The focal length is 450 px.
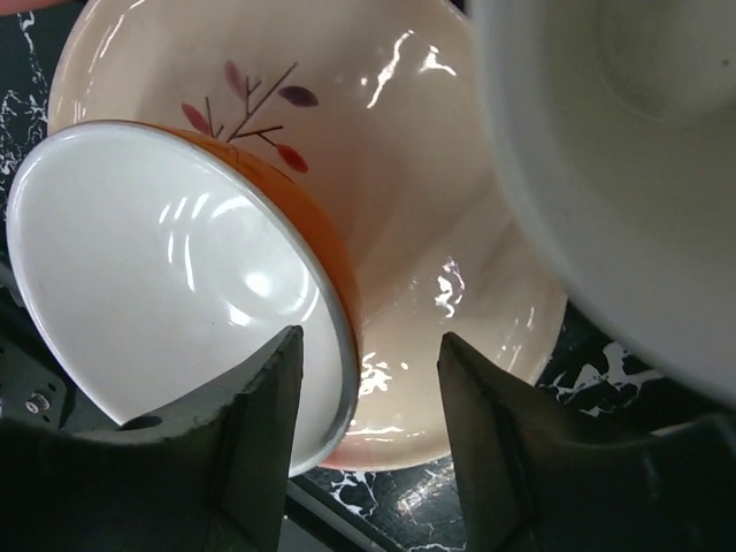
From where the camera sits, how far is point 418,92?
13.3cm

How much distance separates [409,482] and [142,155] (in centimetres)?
18.8

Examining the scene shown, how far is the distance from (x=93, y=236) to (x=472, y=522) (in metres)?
0.138

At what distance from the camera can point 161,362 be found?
168 mm

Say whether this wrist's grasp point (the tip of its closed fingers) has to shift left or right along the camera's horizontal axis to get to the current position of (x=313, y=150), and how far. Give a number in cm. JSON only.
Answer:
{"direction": "left", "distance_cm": 1.8}

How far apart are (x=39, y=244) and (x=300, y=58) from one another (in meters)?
0.099

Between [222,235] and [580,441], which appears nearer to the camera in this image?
[580,441]

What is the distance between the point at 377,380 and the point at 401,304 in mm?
40

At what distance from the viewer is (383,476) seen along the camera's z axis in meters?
0.229

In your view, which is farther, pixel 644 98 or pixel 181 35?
pixel 181 35

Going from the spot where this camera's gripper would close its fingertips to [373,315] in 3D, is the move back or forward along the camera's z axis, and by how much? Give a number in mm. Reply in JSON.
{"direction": "forward", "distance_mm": 27}

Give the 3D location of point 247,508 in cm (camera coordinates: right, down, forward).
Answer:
(-2.3, 4.2, 8.3)

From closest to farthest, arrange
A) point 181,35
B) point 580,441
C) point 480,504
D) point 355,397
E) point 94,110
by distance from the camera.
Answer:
point 580,441
point 480,504
point 355,397
point 181,35
point 94,110

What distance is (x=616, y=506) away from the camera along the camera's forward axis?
0.044m

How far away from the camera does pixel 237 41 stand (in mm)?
143

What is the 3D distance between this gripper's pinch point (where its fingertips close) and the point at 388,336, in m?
0.031

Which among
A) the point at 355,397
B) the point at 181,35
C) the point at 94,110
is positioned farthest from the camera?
the point at 94,110

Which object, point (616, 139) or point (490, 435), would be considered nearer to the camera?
point (490, 435)

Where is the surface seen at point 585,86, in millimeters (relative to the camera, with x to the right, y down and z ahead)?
(60, -54, 124)

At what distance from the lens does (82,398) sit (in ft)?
0.950

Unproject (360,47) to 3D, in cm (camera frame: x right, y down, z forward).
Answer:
(-0.4, -6.9, 13.2)

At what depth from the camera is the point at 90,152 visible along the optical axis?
116 mm

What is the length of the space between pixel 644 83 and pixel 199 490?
140 mm

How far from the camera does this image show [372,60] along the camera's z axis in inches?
5.23

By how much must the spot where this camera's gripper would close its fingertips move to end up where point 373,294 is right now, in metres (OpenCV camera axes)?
(0.002, -0.014, 0.022)

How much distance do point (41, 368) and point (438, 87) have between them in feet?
0.957

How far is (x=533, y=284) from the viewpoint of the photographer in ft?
0.468
